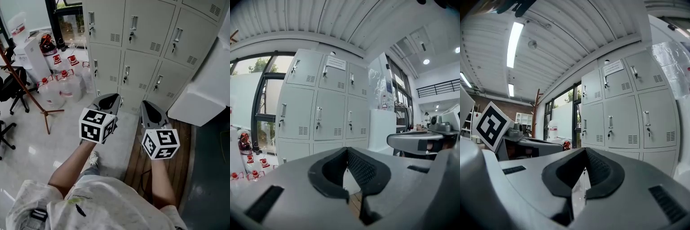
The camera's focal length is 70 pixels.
Of the pair the lockers at (630,121) and the surface at (587,69), the one farther out is the surface at (587,69).
Of the pair the surface at (538,136) and the surface at (601,96), the one farther out is the surface at (538,136).
Of the pair the surface at (640,108) and the surface at (544,147), the one farther out is the surface at (640,108).
